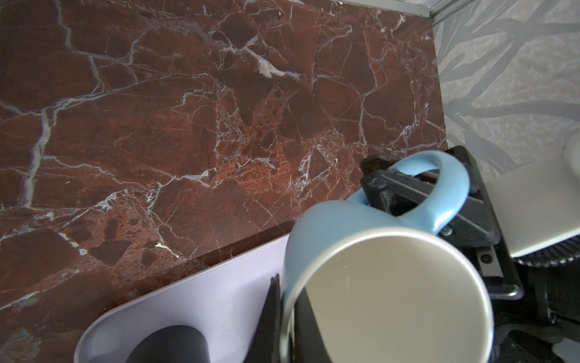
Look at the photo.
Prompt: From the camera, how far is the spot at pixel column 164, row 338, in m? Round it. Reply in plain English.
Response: The camera is 0.20 metres from the spot at pixel column 164, row 338.

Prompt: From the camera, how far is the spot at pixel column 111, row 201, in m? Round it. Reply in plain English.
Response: The camera is 0.20 metres from the spot at pixel column 111, row 201.

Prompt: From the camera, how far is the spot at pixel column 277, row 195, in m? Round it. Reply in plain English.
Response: The camera is 0.29 metres from the spot at pixel column 277, row 195.

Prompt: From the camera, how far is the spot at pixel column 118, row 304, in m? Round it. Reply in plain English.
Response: The camera is 0.20 metres from the spot at pixel column 118, row 304.

